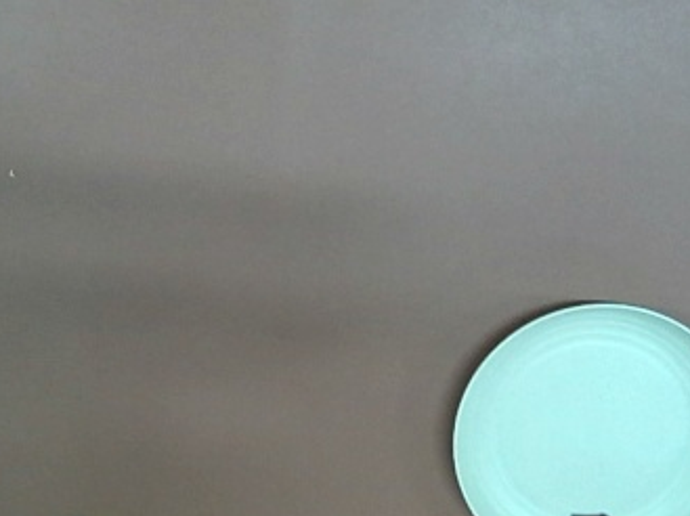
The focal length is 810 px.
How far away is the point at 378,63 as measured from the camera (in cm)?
59.2

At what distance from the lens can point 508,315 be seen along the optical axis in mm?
620

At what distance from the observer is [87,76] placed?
618 mm

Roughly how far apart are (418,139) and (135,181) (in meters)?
0.22

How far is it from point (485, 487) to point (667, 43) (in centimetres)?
36.1

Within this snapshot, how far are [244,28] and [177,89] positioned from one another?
6.8 centimetres

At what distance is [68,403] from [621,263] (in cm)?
45.4

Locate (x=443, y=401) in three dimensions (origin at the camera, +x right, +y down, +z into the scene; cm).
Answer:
(7.8, 11.3, 63.9)

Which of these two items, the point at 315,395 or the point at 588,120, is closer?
the point at 588,120

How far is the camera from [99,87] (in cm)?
61.8

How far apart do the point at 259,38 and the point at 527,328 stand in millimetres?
293

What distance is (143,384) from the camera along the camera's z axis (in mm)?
664

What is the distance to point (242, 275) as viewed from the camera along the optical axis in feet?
2.09

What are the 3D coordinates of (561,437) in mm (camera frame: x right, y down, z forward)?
(168, 139, 627)

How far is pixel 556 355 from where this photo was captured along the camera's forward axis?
61.5 centimetres

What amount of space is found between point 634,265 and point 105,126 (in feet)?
1.36

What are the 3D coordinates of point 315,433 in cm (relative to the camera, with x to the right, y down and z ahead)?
(-2.3, 14.0, 65.6)

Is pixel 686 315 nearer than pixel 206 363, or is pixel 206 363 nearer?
pixel 686 315

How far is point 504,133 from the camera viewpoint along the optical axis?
59.2 centimetres

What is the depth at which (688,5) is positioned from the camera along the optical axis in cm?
55.9

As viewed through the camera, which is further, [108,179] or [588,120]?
[108,179]
